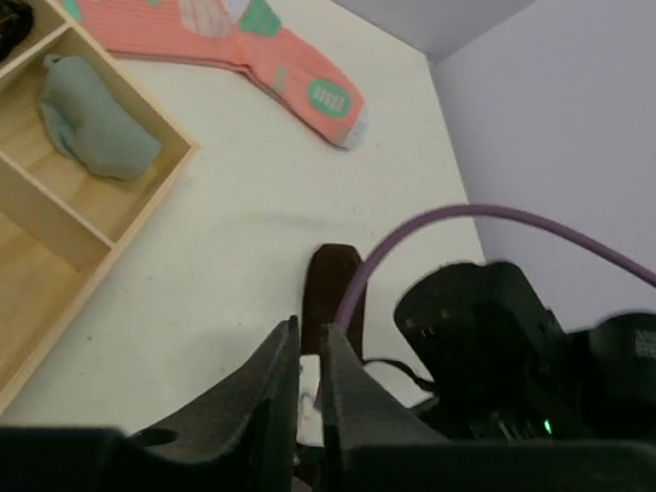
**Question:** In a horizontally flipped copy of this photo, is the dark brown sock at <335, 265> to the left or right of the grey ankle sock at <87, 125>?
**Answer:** left

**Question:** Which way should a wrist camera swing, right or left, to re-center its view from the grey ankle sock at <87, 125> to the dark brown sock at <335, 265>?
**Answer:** right

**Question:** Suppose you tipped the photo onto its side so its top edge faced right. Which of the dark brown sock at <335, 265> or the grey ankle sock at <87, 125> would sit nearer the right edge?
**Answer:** the grey ankle sock

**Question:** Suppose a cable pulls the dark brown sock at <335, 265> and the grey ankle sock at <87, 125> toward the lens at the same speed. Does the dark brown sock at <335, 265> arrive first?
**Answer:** no

